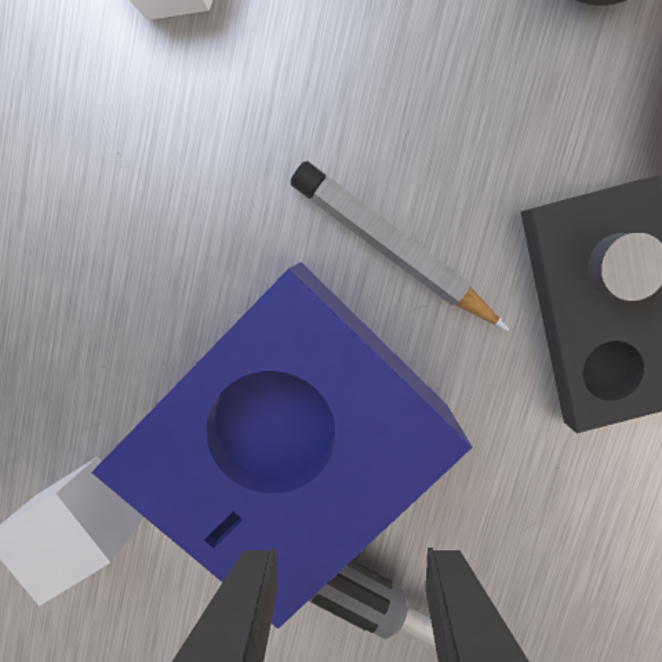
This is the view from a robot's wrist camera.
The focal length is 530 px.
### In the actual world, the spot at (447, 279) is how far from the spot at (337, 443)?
7 cm.

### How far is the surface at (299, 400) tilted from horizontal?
0 deg.

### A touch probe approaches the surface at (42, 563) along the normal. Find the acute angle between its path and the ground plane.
90 deg.

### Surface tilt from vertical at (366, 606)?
82 deg.

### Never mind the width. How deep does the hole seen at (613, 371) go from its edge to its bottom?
1 cm.

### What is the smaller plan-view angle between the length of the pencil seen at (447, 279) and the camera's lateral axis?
36 deg.

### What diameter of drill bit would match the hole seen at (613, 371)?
2 cm.

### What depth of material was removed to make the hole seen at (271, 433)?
1 cm.

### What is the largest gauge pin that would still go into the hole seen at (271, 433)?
4 cm.

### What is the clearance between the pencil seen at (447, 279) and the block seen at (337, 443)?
2 cm.

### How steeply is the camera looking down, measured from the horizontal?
80 deg.

